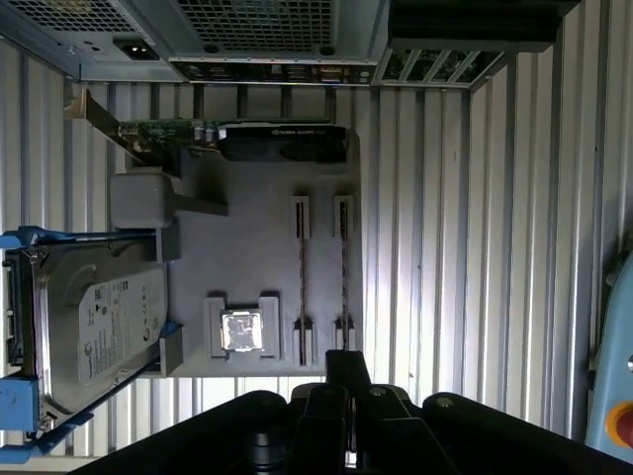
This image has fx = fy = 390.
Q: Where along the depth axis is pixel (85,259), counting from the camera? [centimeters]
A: 23.3 cm
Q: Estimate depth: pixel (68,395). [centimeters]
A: 21.6 cm
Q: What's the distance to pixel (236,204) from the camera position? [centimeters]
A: 34.0 cm
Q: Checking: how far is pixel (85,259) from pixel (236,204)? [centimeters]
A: 13.5 cm
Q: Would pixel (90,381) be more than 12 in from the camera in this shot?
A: no
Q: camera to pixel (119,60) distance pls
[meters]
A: 0.326 m
